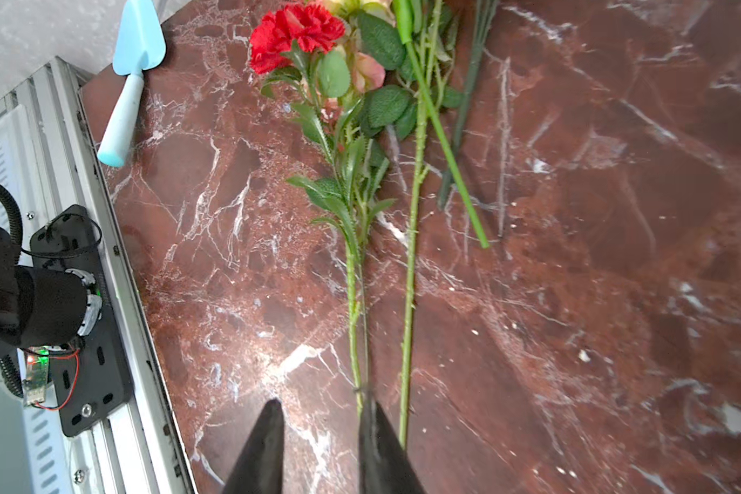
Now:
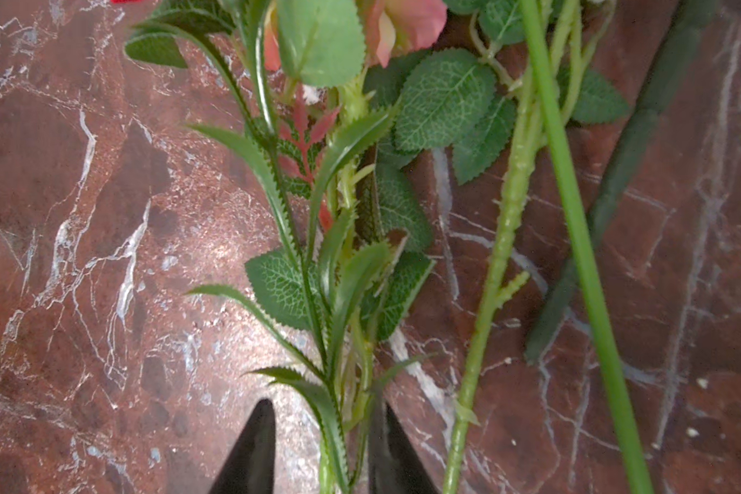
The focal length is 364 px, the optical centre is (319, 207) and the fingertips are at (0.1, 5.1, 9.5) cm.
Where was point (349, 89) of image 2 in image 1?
[345, 98]
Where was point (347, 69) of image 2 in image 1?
[344, 88]
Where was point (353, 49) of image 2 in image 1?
[346, 80]
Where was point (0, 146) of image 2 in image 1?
[164, 162]
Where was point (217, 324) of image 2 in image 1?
[289, 226]
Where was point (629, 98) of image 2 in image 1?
[466, 94]
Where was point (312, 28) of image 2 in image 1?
[331, 73]
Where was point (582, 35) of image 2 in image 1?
[440, 73]
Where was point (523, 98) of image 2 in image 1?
[419, 98]
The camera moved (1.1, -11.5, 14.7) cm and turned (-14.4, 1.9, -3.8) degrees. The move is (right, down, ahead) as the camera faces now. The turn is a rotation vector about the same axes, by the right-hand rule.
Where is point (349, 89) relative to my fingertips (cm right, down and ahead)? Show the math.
Match in image 1: (345, 98)
Lens distortion: small, but non-square pixels can throw off triangulation
Depth ~ 11.1 cm
Right of the camera ~ 0.9 cm
Down from the camera ~ -3.4 cm
Offset = (right, down, depth) - fingertips = (0.9, -3.4, 11.1) - (0.1, 5.1, 9.5) = (0.8, -8.5, 1.6) cm
Between the fingers? no
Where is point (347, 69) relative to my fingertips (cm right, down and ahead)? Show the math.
Match in image 1: (344, 88)
Lens distortion: small, but non-square pixels can throw off triangulation
Depth ~ 9.9 cm
Right of the camera ~ 0.8 cm
Down from the camera ~ -3.5 cm
Offset = (right, down, depth) - fingertips = (0.8, -3.5, 9.9) - (0.1, 5.1, 9.5) = (0.7, -8.6, 0.4) cm
Between the fingers? no
